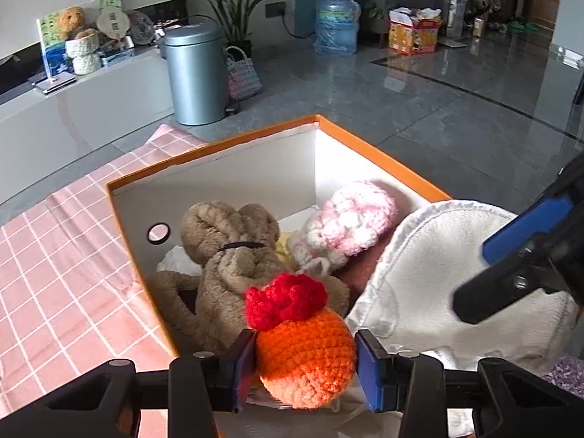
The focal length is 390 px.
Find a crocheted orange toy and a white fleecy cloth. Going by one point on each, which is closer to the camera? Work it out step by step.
Crocheted orange toy: pixel (307, 355), depth ≈ 11.1 cm
White fleecy cloth: pixel (433, 253), depth ≈ 22.1 cm
Compare the depths: 11.1 < 22.1
Answer: crocheted orange toy
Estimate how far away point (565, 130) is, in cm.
166.1
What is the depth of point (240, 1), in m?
1.541
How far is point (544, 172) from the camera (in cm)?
133.7
